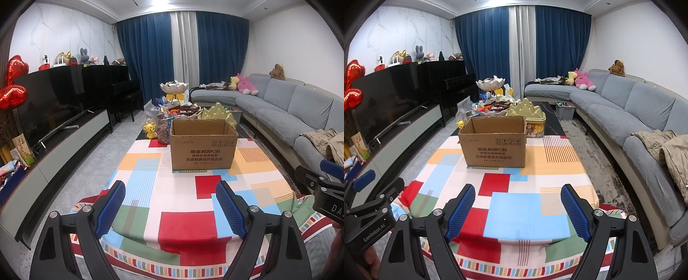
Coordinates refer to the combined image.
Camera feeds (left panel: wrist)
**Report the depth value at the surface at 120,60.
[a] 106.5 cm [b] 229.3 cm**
b

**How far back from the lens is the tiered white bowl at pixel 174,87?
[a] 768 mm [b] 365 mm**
a

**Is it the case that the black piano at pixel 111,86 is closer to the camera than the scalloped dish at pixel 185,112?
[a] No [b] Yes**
a

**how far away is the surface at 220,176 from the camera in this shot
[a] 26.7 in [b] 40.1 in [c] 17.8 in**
c

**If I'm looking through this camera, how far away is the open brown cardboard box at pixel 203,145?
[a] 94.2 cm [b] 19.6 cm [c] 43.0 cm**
c

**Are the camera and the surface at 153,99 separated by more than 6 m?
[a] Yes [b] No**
b

